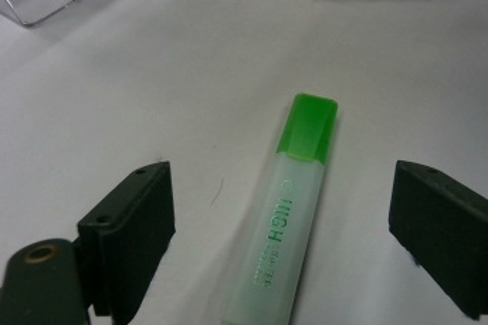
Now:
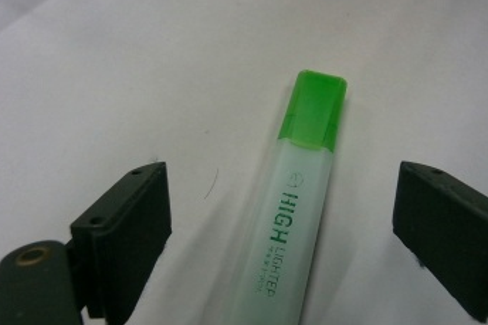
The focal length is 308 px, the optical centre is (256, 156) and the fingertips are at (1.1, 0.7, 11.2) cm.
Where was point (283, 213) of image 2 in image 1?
[279, 216]
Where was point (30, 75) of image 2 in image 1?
[59, 95]
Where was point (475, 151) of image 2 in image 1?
[454, 164]
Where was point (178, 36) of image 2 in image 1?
[190, 62]
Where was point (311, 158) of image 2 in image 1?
[305, 169]
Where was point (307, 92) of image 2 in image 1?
[302, 112]
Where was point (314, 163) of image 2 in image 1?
[307, 174]
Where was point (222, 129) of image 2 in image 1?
[227, 144]
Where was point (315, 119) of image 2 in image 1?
[309, 136]
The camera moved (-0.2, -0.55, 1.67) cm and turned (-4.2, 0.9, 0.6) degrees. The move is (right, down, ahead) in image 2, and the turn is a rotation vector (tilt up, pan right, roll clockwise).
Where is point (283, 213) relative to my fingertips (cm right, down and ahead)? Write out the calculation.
In image 1: (279, 216)
Lens distortion: small
Without the rotation = (279, 216) rotated by (4.2, -0.9, -0.6) degrees = (274, 193)
Parallax in y = 193 - 213 = -20 px
Pixels from centre = 193 - 156 = 37 px
Depth = (focal length × move down - pixels from centre × move ahead) / parallax = (308 × (-0.55) - 37 × 1.67) / (-20) = (-169.4 - 61.79) / (-20) = -231.19 / (-20) = 11.6 cm
Right of the camera = (x - centre x) × depth / focal length = (283 - 256) × 11.6 / 308 = 1.0 cm
Down from the camera = (y - centre y) × depth / focal length = (213 - 156) × 11.6 / 308 = 2.1 cm
From the fingertips = (right, down, depth) - fingertips = (1.0, 2.1, 11.6) - (1.1, 0.7, 11.2) = (-0.1, 1.4, 0.4) cm
Would the fingertips close on that exact spot? maybe
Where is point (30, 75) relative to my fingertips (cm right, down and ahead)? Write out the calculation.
In image 1: (59, 95)
Lens distortion: small
Without the rotation = (59, 95) rotated by (4.2, -0.9, -0.6) degrees = (48, 73)
Parallax in x = 48 - 30 = 18 px
Pixels from centre = 48 - 256 = -208 px
Depth = (focal length × move right - pixels from centre × move ahead) / parallax = (308 × (-0.2) - (-208) × 1.67) / 18 = (-61.6 - (-347.36)) / 18 = 285.76 / 18 = 15.9 cm
Right of the camera = (x - centre x) × depth / focal length = (30 - 256) × 15.9 / 308 = -11.7 cm
Down from the camera = (y - centre y) × depth / focal length = (75 - 156) × 15.9 / 308 = -4.2 cm
From the fingertips = (right, down, depth) - fingertips = (-11.7, -4.2, 15.9) - (1.1, 0.7, 11.2) = (-12.8, -4.9, 4.7) cm
Would the fingertips close on that exact spot? no
